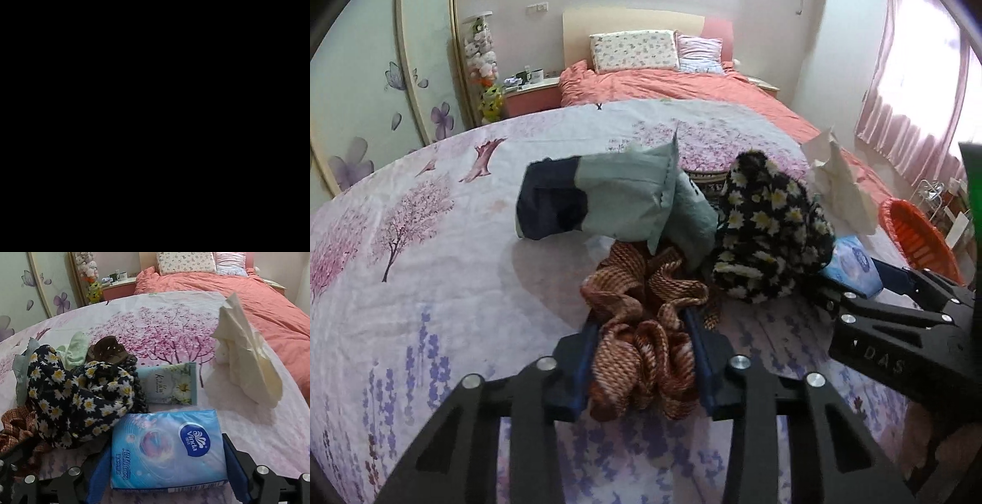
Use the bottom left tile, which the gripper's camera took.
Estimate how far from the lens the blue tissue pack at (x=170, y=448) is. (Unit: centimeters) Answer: I'd say 9.2 cm.
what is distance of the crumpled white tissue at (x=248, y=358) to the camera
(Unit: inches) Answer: The camera is 4.9 in from the crumpled white tissue at (x=248, y=358).
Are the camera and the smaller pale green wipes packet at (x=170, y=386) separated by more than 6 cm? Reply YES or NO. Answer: YES
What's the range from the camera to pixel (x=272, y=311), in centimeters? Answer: It's 86.9 cm away.
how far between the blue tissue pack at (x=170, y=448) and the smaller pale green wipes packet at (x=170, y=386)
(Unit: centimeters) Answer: 6.0 cm
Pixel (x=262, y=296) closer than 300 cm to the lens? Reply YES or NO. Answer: YES
